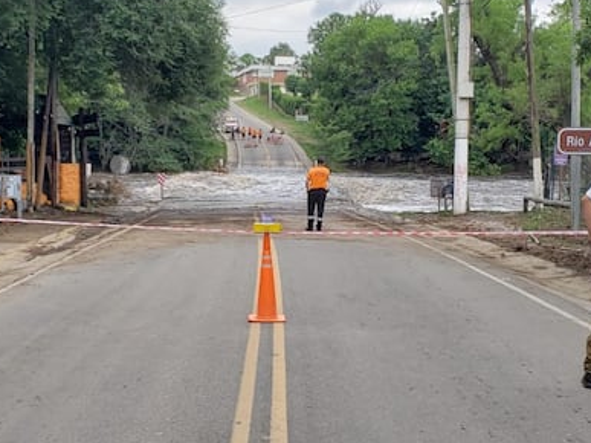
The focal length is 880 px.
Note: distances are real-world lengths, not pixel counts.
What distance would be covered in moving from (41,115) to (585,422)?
27.8 meters

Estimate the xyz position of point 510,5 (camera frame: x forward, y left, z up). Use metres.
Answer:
(47.19, -11.56, 11.59)

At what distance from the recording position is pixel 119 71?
2822 cm

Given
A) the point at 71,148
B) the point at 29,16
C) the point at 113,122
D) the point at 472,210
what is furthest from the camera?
the point at 113,122

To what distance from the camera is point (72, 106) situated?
49454mm

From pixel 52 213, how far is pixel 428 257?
15192 mm

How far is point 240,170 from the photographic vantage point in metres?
61.4

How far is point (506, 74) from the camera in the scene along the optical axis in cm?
4916

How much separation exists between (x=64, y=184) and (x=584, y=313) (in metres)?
23.2

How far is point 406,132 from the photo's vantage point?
64924mm

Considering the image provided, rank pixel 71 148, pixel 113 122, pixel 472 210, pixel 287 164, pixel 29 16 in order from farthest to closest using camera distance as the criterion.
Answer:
1. pixel 287 164
2. pixel 113 122
3. pixel 71 148
4. pixel 472 210
5. pixel 29 16

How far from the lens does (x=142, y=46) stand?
84.8 feet

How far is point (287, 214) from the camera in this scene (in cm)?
2763

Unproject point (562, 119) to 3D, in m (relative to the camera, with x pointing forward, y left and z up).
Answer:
(45.62, -13.92, 5.29)

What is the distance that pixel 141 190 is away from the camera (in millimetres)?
41294

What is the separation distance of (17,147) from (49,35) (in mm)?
13631

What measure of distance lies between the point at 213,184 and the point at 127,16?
20.0 metres

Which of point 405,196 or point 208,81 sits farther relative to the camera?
point 405,196

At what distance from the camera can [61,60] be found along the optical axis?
27.9m

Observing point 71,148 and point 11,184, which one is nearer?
point 11,184

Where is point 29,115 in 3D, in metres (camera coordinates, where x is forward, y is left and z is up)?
(26.63, 7.94, 3.17)

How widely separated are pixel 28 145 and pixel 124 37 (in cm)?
508

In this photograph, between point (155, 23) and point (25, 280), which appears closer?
point (25, 280)
